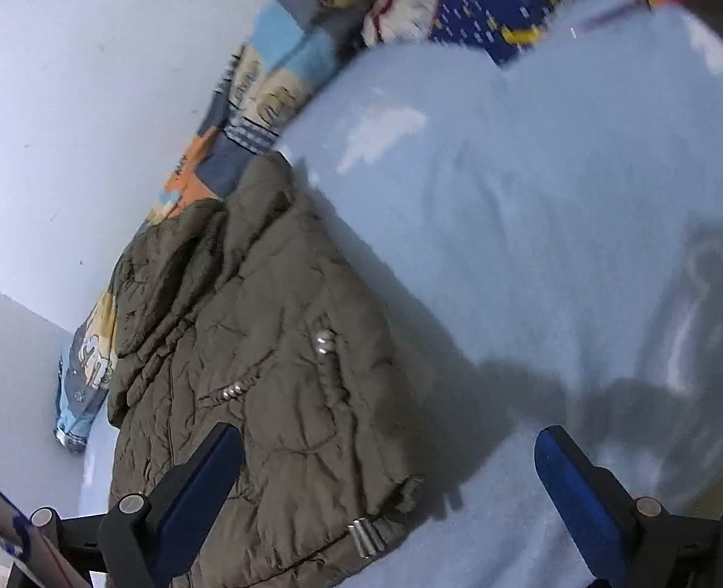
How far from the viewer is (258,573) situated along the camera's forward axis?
0.593 ft

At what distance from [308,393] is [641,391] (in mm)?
185

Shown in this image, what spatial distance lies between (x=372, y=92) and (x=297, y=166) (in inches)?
6.67

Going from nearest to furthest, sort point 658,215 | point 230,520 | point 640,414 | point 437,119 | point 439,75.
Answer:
1. point 640,414
2. point 658,215
3. point 230,520
4. point 437,119
5. point 439,75

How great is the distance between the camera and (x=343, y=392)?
0.198 metres

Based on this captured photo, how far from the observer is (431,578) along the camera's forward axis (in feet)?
0.484

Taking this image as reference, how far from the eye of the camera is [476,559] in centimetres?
13.8

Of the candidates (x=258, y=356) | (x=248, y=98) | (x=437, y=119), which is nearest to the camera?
(x=258, y=356)

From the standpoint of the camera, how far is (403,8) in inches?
22.28

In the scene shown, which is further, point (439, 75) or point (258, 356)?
point (439, 75)

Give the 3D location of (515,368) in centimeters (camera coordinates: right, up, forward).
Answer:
(8.0, -3.8, 17.6)

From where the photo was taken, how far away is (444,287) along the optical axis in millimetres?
234

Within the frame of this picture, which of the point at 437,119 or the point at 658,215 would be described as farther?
the point at 437,119

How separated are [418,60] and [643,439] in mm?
564

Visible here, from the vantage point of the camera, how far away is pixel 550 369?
16.2 centimetres

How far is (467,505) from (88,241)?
1534mm

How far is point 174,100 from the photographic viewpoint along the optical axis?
39.67 inches

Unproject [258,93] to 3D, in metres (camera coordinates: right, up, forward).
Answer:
(-0.233, 0.444, 0.702)

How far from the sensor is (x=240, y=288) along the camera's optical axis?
0.387m

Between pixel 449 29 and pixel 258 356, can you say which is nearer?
pixel 258 356

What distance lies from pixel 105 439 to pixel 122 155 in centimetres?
92.9

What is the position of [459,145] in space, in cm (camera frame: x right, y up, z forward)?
(8.5, 13.4, 29.9)

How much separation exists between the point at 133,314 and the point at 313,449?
0.441m
